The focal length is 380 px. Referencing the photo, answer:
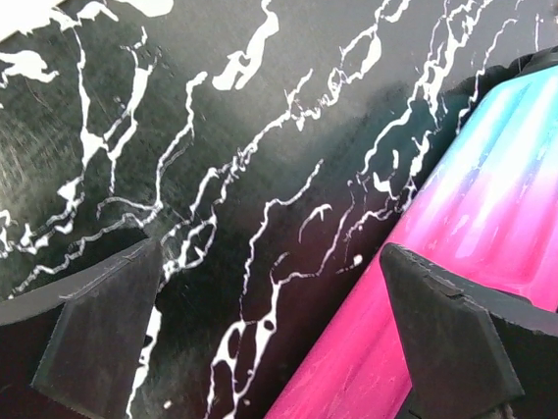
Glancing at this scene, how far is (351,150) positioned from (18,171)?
0.159 m

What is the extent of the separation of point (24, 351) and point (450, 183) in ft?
0.656

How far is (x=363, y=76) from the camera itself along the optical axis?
223 millimetres

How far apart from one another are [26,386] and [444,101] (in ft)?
0.896

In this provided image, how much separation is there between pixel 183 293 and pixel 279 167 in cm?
7.6

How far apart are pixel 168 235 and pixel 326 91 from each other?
11.4 centimetres

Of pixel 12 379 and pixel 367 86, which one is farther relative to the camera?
pixel 367 86

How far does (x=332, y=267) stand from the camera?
0.212 meters

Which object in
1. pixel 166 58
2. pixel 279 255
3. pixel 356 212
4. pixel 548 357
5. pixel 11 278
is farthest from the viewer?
pixel 356 212

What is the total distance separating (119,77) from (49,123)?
3.2 centimetres

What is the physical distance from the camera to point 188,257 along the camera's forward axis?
0.169m

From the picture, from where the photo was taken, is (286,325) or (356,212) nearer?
(286,325)

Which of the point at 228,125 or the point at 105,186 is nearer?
the point at 105,186

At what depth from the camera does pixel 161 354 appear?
0.163 metres

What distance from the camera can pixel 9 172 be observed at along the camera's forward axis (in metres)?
0.134

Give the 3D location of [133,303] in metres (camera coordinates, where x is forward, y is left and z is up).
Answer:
(0.120, 0.046, -0.030)

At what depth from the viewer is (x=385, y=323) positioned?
172mm

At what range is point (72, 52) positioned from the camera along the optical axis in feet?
0.472

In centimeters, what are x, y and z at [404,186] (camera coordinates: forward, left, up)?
(24.2, -7.9, 1.4)

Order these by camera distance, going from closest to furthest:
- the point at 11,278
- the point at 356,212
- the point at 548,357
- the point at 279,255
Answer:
the point at 548,357 < the point at 11,278 < the point at 279,255 < the point at 356,212

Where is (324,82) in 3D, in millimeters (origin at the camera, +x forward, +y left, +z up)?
(207, -25, 69)

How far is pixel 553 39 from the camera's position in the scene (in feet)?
1.135

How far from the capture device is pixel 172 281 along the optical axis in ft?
0.541
